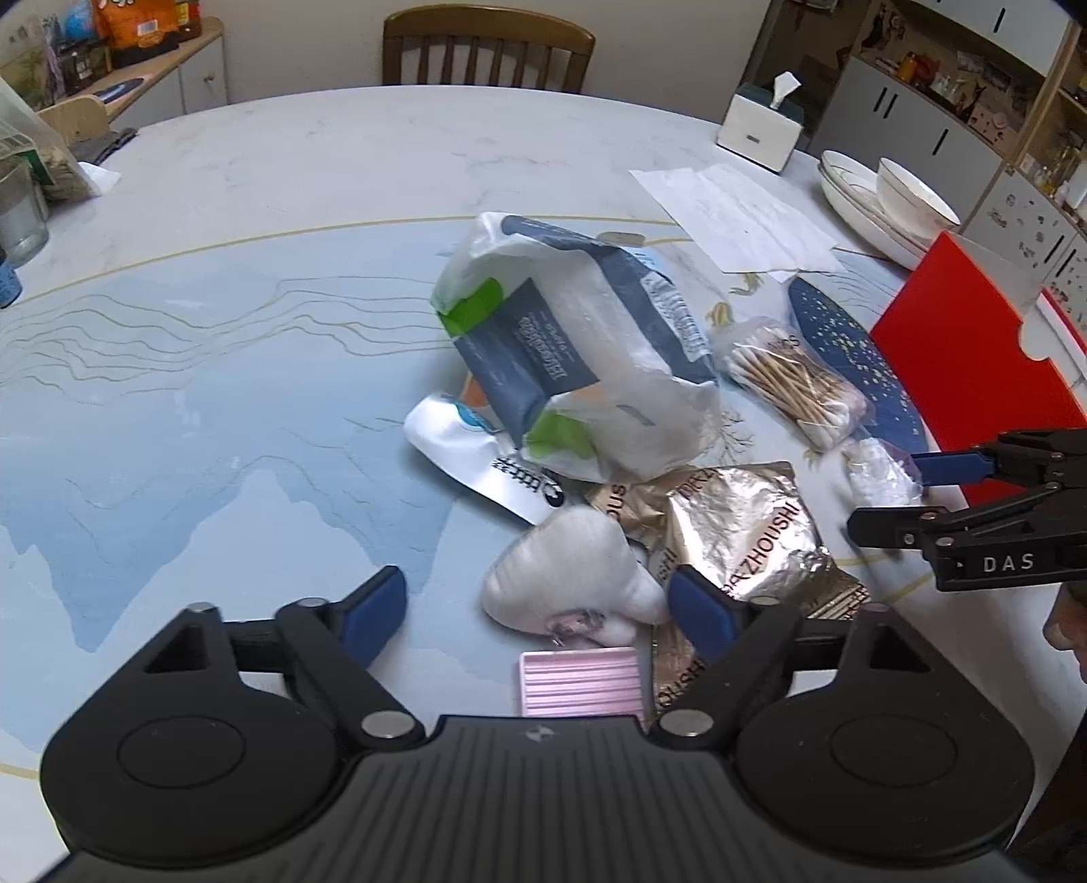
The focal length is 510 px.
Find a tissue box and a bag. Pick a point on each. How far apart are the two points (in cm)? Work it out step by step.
Tissue box: at (760, 133), depth: about 43.5 cm
Bag: at (586, 350), depth: about 15.5 cm
Offset in the image plane: about 39.3 cm
Depth offset = 43.5 - 15.5 = 28.0 cm
Distance = sqrt(offset in the image plane^2 + depth offset^2) = sqrt(39.3^2 + 28.0^2) = 48.3 cm
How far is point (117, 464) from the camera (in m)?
0.154
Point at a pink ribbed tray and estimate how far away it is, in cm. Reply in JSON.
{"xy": [564, 682], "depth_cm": 14.8}
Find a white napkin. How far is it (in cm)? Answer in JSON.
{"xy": [745, 228], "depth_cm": 35.5}
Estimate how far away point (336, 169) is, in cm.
30.2
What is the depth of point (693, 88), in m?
1.008
